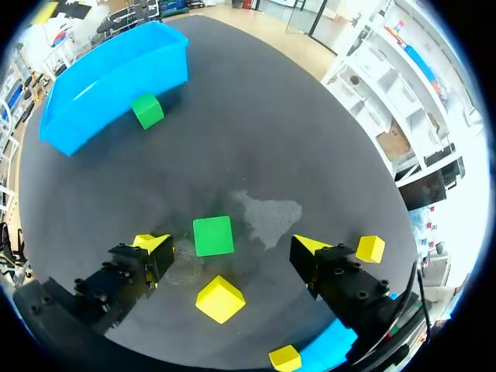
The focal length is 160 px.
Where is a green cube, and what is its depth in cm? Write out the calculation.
Pixel: (213, 236)
Edges: (193, 238), (232, 233)
Size in pixels = sqrt((232 - 193)^2 + (238 - 233)^2) = 39 px
Actual size: about 3.0 cm
Distance = focal length * actual size / size in pixels = 160 * 3.0 / 39 = 12.3 cm
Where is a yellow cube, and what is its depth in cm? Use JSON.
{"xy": [221, 299], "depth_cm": 10.2}
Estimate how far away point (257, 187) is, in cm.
16.5
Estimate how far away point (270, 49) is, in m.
0.26
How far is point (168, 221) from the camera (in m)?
0.14
